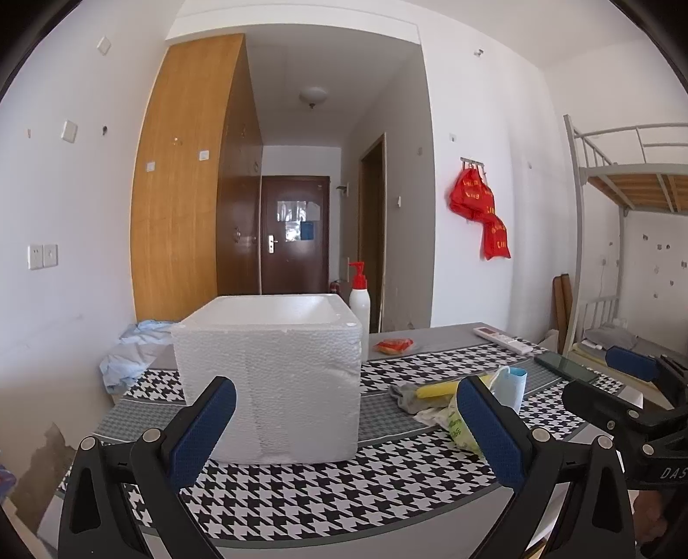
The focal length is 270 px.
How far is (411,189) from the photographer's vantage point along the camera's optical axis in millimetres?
1809

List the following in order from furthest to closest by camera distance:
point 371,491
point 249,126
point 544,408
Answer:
point 249,126, point 544,408, point 371,491

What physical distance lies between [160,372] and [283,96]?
9.226ft

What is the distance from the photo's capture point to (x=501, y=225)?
5.028ft

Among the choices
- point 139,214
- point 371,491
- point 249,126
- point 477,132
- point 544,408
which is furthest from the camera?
point 249,126

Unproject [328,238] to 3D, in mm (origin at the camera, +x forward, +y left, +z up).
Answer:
(4042, 240, 622)

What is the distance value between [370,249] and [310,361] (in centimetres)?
284.9

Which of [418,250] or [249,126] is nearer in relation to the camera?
[418,250]

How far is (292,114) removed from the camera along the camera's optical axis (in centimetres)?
270.7

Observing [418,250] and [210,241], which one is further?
[418,250]

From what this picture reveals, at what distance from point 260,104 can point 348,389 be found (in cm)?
308.0

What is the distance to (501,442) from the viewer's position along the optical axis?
0.212ft

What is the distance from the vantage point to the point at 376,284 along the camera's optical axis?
3.016 meters

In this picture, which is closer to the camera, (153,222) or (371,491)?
(371,491)

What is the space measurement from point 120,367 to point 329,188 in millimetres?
3661

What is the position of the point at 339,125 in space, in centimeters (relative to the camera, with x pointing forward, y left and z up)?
(308.1, 5.6, 202.0)

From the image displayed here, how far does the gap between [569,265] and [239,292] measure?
10.053ft

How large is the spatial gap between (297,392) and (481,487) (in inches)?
8.61

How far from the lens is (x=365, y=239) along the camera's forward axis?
9.865 ft

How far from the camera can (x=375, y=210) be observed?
2956 millimetres

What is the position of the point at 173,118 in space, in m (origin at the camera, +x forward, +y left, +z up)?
(1.182, 1.042, 1.022)

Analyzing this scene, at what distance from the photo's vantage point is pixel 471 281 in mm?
1628

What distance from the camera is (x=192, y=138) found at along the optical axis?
48.83 inches
